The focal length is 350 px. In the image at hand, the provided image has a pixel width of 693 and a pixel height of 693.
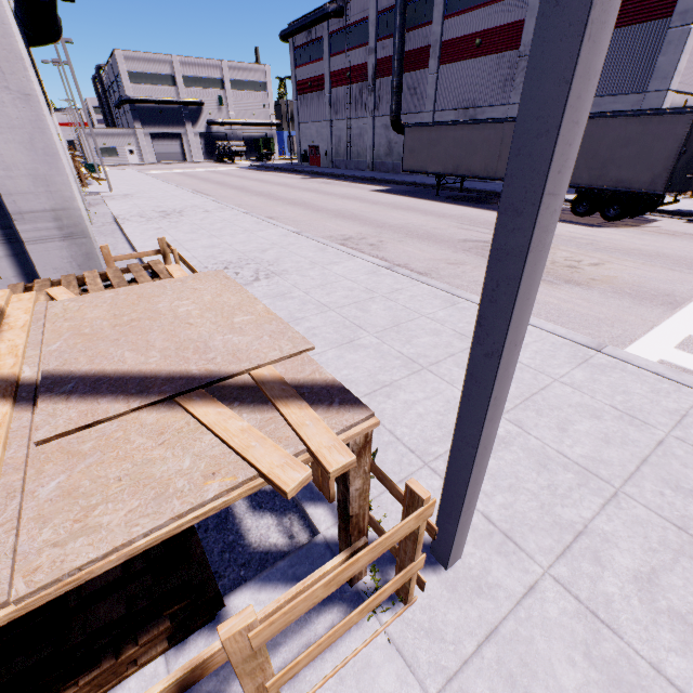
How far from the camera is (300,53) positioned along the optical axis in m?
41.8

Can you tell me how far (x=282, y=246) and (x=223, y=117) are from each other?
67912mm

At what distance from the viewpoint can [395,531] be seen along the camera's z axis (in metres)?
1.78

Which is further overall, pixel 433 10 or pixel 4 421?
pixel 433 10

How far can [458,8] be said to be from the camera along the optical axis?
82.5 feet

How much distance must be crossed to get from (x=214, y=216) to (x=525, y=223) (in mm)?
16561

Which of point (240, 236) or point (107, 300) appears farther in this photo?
point (240, 236)

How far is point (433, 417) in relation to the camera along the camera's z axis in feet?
13.6

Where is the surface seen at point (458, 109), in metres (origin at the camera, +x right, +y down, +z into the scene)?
(8.85, -18.68, 27.36)

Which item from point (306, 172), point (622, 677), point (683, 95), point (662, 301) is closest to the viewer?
point (622, 677)

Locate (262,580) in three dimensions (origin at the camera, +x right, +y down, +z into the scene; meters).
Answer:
(-0.63, 1.77, 2.61)

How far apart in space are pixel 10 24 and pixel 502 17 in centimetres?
2936

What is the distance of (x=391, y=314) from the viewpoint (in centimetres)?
659

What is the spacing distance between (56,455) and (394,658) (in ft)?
7.56

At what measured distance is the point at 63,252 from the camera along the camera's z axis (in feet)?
19.3

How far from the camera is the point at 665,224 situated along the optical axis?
14.3 m

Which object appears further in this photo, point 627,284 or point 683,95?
point 683,95

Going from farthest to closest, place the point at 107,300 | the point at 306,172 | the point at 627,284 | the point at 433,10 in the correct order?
the point at 306,172 > the point at 433,10 > the point at 627,284 > the point at 107,300

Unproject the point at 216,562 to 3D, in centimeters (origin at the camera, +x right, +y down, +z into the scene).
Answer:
(-108, 179, 287)

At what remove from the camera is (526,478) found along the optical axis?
133 inches

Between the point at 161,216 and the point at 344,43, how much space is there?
32.8 m

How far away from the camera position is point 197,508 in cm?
139

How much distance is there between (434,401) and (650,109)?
16.4 metres
